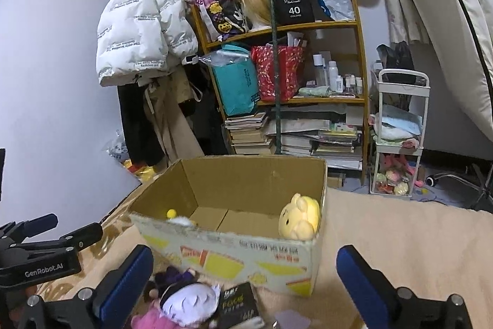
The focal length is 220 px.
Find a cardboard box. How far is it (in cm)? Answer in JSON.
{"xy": [235, 198], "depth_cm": 37.6}
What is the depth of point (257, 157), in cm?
31.7
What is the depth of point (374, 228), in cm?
29.3
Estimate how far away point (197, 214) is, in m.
0.409
